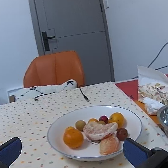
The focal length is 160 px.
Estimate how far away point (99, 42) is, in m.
1.875
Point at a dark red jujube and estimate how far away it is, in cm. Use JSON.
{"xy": [121, 134], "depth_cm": 31.9}
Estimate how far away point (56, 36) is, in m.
1.789
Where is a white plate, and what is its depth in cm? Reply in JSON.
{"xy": [62, 122], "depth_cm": 40.4}
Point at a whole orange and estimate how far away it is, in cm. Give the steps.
Pixel: (73, 138)
Endpoints: (63, 138), (83, 138)
Size in the image = 83 - 63 = 20 px
True size: about 4.3 cm
Distance from the camera = focal length * true size / size in the image = 160 * 4.3 / 20 = 34.4 cm
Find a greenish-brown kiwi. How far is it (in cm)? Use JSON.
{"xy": [80, 124], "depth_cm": 38.9}
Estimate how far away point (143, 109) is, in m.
0.452
